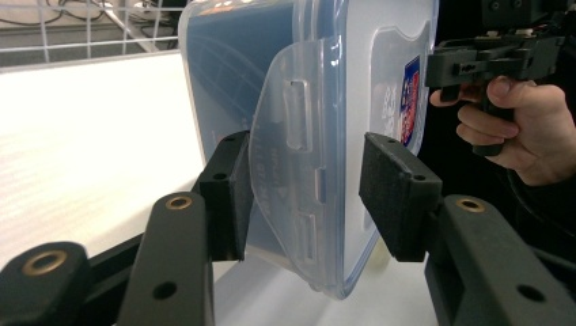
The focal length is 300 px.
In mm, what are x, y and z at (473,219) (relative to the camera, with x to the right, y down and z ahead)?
(44, 13, 70)

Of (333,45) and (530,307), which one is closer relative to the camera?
(530,307)

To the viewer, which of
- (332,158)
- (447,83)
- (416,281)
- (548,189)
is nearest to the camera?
(332,158)

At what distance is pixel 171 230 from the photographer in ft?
0.219

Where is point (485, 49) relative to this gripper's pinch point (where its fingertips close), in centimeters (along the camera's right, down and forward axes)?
(15.1, -9.4, 12.6)

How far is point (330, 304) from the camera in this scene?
1.276ft

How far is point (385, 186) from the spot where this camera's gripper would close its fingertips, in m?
0.028

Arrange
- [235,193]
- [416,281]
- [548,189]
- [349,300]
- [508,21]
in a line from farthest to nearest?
[416,281] → [349,300] → [548,189] → [508,21] → [235,193]

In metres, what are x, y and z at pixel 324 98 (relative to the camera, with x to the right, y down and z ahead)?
(0.013, -0.023, 0.106)

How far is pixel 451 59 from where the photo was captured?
201 mm

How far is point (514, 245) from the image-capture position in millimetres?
61

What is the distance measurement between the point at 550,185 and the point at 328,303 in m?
0.280

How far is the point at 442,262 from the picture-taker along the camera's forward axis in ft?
0.243

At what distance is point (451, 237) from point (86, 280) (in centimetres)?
8.0

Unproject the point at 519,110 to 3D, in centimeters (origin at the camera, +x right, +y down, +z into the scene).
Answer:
(18.4, -4.2, 23.3)

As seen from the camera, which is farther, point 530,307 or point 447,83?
point 447,83

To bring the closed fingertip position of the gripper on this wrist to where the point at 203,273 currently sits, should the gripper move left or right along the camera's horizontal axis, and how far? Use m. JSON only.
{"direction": "left", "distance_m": 0.026}

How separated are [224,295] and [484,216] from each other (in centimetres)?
32.4

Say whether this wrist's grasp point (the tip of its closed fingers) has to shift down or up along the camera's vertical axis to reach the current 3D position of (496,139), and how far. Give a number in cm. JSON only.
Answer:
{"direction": "up", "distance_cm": 2.4}

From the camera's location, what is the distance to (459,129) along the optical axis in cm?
28.9

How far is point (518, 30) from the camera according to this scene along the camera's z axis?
0.244 metres

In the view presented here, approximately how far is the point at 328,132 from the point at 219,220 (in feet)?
0.174

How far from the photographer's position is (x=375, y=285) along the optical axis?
44.0cm

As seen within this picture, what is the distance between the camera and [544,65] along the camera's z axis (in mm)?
217

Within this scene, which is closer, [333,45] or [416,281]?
[333,45]

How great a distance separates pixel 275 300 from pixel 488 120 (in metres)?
0.301
